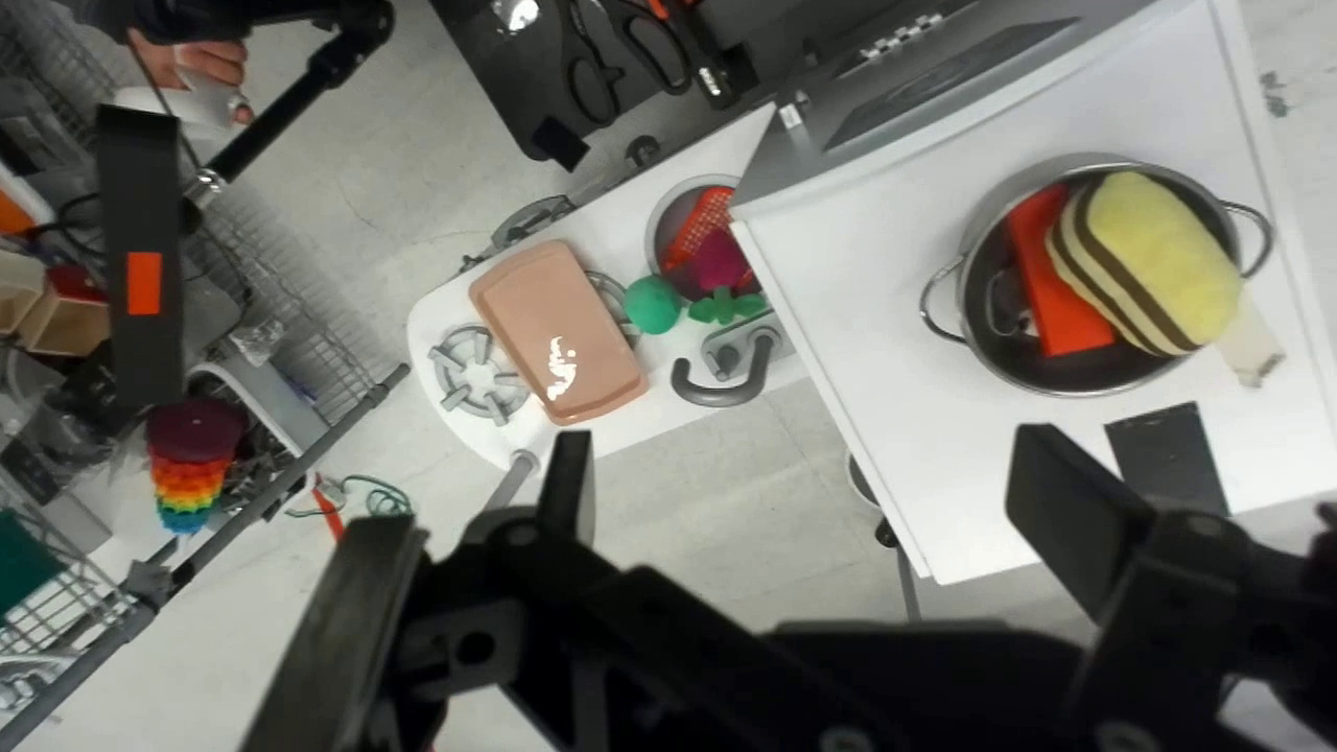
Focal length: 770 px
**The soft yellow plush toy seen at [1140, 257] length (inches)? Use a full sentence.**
Tip to tip, the soft yellow plush toy seen at [1140, 257] measures about 3.5 in.

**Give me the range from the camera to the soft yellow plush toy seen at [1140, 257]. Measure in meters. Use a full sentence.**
The soft yellow plush toy seen at [1140, 257] has a depth from the camera of 0.339 m.

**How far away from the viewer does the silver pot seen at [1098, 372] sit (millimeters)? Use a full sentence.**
From the viewpoint of this photo, the silver pot seen at [1098, 372] is 409 mm away.

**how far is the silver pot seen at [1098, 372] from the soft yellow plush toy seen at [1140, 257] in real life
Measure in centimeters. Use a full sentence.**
The vector from the soft yellow plush toy seen at [1140, 257] to the silver pot seen at [1098, 372] has a length of 8.9 cm.

